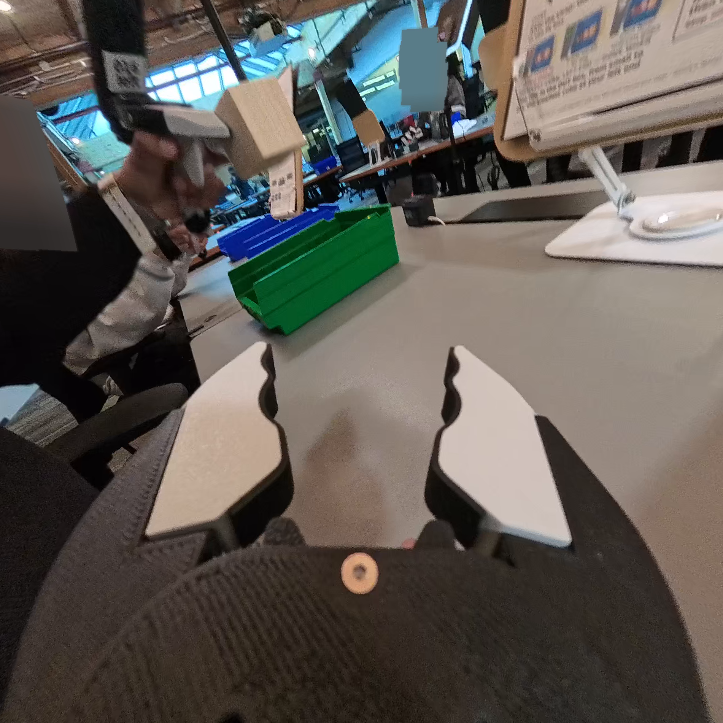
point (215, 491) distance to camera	7 cm
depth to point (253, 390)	10 cm
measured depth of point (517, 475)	7 cm
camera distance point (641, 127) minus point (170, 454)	18 cm
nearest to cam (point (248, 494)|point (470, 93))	point (248, 494)
